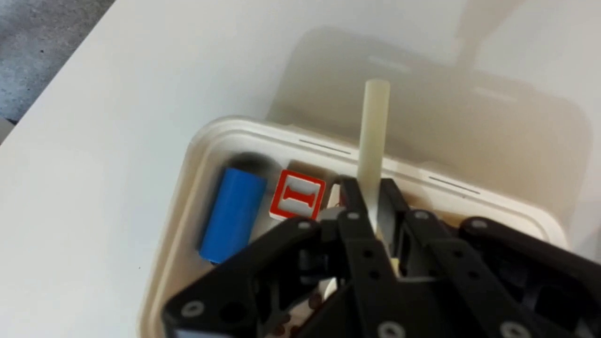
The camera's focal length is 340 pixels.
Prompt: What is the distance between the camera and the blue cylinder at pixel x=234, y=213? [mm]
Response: Roughly 220 mm.

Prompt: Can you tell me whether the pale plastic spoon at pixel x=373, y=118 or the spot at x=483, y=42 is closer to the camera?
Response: It's the pale plastic spoon at pixel x=373, y=118.

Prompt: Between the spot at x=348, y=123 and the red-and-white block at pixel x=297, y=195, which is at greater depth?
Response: It's the spot at x=348, y=123.

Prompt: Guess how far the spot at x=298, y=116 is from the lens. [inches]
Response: It's roughly 10.2 in from the lens.

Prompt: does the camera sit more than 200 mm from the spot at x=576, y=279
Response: no

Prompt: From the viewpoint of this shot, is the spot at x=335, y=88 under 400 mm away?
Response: yes

